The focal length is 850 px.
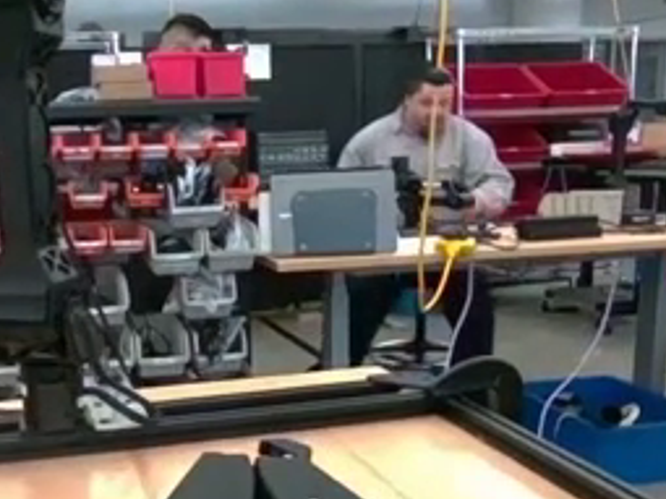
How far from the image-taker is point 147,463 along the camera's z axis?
671 mm

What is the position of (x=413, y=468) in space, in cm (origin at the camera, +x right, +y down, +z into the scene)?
(6.2, 17.5, 68.3)

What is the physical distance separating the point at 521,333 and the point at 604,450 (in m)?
1.397

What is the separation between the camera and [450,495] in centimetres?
63.4

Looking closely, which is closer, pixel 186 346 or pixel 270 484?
pixel 270 484

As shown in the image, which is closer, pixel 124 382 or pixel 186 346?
pixel 124 382

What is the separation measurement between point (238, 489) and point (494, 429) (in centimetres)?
68.0

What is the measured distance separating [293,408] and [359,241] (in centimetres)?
158.9

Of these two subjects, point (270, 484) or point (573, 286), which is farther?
point (573, 286)

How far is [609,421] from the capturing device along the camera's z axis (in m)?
2.765

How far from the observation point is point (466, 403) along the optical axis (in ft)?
2.609

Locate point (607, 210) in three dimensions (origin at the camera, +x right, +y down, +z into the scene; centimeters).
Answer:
(82.6, -11.2, 285.9)

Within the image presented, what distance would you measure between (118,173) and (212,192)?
0.823 ft

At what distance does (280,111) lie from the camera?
163.96 inches

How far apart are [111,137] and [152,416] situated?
155.9 centimetres

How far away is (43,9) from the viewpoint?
0.657m

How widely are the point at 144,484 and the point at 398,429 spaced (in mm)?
245

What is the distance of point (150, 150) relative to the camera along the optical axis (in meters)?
2.161

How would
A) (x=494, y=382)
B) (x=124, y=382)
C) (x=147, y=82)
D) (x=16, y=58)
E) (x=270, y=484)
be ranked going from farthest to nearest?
1. (x=147, y=82)
2. (x=494, y=382)
3. (x=124, y=382)
4. (x=16, y=58)
5. (x=270, y=484)

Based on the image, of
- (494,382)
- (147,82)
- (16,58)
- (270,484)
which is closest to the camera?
(270,484)

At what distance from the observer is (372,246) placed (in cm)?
236.1

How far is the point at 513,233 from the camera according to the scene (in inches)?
106.26

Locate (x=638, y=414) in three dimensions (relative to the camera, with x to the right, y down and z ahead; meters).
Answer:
(0.906, 0.507, 2.752)
